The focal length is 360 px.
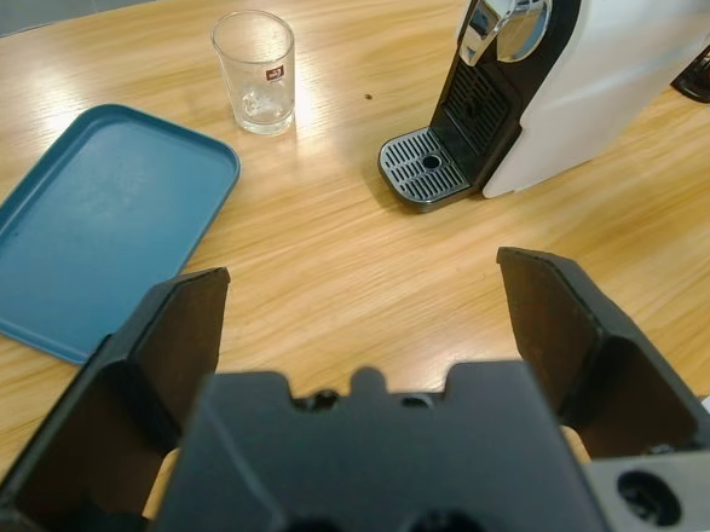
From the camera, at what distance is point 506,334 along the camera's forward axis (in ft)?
1.093

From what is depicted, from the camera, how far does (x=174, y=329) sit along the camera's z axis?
0.087 metres

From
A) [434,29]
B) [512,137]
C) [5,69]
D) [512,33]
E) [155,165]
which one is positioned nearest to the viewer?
[512,33]

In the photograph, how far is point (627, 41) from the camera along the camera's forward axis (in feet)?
0.838

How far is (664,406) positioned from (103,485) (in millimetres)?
105

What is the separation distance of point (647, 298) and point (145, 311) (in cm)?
45.6

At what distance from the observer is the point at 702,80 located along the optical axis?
1.694 feet

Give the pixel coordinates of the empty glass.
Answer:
(254, 73)

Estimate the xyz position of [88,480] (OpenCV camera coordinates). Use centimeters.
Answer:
(-4.9, 3.9, 6.2)

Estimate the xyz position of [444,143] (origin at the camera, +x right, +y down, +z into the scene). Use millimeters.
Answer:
(92, -126, 381)

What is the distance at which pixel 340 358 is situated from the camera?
1.002 feet

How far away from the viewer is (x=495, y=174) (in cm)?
35.5

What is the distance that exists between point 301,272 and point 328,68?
0.272 m

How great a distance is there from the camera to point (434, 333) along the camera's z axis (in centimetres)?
32.6

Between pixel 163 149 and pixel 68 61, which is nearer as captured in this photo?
pixel 163 149

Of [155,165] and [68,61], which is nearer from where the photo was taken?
[155,165]

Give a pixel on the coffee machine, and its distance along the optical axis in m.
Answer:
[569, 79], 0.263 m

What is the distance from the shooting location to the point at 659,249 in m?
0.398

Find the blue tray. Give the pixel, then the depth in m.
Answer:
[82, 241], 0.322 m

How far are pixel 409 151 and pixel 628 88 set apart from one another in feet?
0.630
